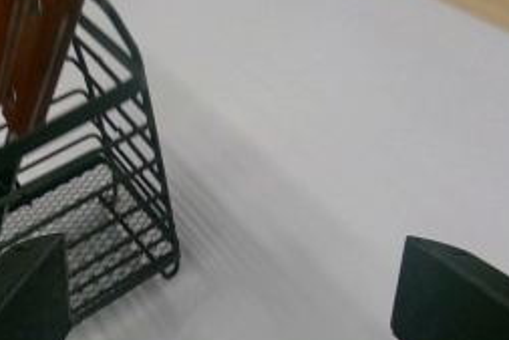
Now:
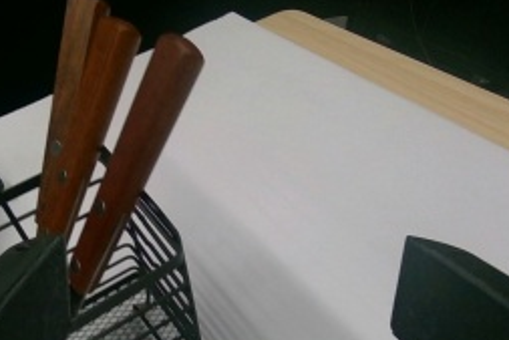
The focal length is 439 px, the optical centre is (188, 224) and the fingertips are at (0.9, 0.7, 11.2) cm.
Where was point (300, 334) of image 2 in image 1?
[284, 224]
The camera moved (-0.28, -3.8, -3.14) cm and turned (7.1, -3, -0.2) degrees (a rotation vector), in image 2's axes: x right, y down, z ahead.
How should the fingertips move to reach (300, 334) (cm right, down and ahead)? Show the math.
Match in image 1: (284, 224)
Lens distortion: small
Without the rotation = (284, 224) rotated by (-7.1, 3, 0.2) degrees = (309, 279)
Disparity in y = 279 - 334 = -55 px
Pixels from centre = 279 - 224 = 55 px
Depth = (focal length * move down - pixels from centre * move ahead) / disparity = (439 * (-3.8) - 55 * (-3.14)) / (-55) = (-1668.2 - (-172.7)) / (-55) = -1495.5 / (-55) = 27.2 cm
Right of the camera = (x - centre x) * depth / focal length = (300 - 188) * 27.2 / 439 = 6.9 cm
Down from the camera = (y - centre y) * depth / focal length = (334 - 224) * 27.2 / 439 = 6.8 cm
From the fingertips = (right, down, depth) - fingertips = (6.9, 6.8, 27.2) - (0.9, 0.7, 11.2) = (6.0, 6.1, 16.0) cm
Between the fingers? no
